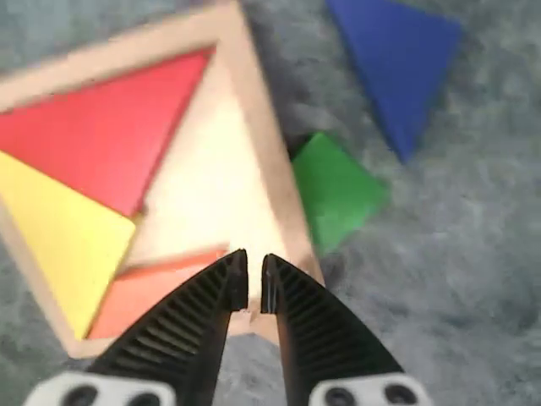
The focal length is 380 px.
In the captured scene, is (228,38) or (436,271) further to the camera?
(436,271)

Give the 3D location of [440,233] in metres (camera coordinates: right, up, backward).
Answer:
(0.070, -0.014, -0.156)

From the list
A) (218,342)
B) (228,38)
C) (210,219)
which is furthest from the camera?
(210,219)

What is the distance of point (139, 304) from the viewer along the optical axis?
16.8cm

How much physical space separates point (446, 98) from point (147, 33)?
10.7 cm

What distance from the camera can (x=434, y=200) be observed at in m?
0.151

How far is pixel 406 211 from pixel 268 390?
0.115 m

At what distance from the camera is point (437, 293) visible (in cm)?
16.7

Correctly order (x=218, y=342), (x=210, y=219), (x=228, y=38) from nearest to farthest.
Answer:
(x=218, y=342), (x=228, y=38), (x=210, y=219)

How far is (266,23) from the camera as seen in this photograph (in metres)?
0.133

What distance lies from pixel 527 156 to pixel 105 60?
6.15 inches

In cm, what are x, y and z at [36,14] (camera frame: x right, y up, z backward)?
(-8.3, 6.7, -13.9)

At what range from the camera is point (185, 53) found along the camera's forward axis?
13.2cm

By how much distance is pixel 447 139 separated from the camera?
0.142 m

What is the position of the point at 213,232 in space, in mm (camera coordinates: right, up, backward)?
(-22, -14, -160)

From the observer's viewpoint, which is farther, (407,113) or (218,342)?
(407,113)

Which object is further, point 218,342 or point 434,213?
point 434,213

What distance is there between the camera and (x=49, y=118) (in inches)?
5.67

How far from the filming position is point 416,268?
0.535 ft

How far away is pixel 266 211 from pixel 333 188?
0.028 m

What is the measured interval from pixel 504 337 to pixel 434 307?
36 mm

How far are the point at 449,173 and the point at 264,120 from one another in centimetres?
7.3

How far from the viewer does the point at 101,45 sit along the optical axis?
13.4 cm
